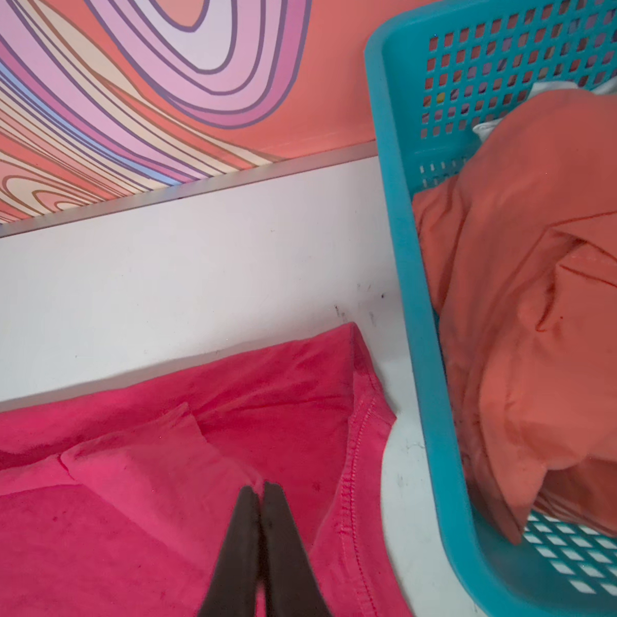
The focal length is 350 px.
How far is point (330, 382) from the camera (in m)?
0.279
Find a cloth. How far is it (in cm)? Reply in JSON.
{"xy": [595, 249], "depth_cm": 19.1}
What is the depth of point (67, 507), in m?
0.308
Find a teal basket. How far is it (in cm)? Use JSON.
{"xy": [458, 56], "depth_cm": 27.0}
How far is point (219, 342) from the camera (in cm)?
32.5
